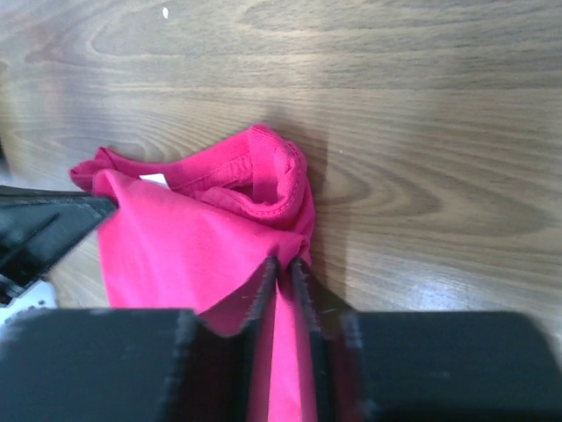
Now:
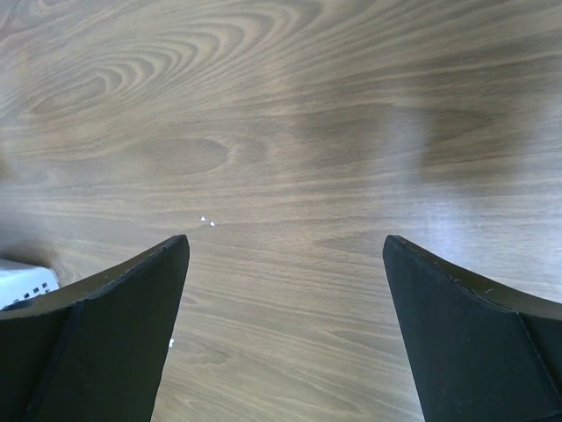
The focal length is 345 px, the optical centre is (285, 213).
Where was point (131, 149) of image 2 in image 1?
hidden
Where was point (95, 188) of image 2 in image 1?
hidden
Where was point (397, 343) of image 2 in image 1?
out of view
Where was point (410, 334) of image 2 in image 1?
on the gripper
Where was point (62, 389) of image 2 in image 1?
on the gripper
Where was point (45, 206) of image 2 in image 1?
hidden
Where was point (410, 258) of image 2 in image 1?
on the gripper
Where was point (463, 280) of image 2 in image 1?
on the gripper
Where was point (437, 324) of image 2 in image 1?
on the gripper
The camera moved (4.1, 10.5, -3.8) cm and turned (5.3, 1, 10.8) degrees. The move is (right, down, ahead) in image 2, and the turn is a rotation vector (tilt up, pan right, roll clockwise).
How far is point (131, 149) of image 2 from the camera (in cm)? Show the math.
Match in image 1: hidden, so can't triangulate
Depth by eye ≈ 30.2 cm
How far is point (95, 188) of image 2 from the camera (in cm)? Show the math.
Match in image 1: hidden, so can't triangulate
Depth by eye ≈ 36.0 cm
